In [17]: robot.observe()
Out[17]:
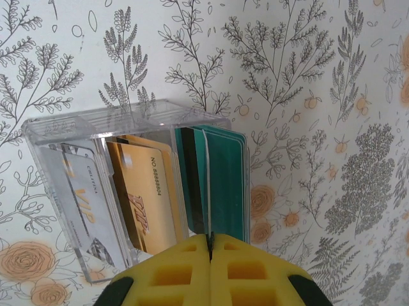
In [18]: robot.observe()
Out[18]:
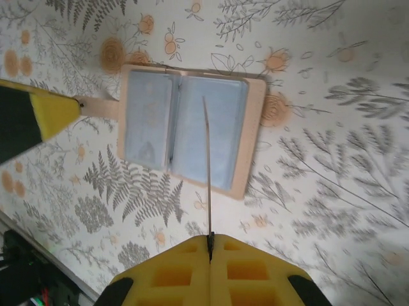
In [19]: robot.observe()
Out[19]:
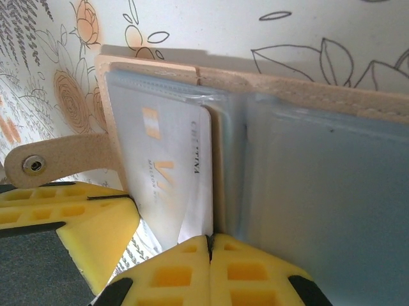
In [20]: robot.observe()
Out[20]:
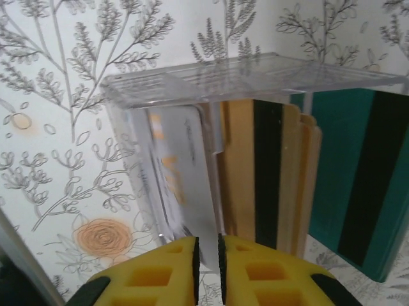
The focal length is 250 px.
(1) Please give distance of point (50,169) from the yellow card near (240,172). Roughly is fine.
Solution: 113 mm
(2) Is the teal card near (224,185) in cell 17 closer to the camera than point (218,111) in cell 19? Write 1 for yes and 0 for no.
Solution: 0
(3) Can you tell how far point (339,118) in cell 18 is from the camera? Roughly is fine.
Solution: 181 mm
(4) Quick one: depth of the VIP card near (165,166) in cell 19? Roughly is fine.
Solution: 96 mm
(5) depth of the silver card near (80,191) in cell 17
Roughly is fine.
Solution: 149 mm
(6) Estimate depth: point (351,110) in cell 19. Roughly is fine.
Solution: 55 mm
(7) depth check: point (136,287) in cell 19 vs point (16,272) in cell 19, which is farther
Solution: point (16,272) in cell 19
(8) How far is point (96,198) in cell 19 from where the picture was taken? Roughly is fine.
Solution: 122 mm
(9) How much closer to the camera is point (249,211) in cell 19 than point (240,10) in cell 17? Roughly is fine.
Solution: 95 mm
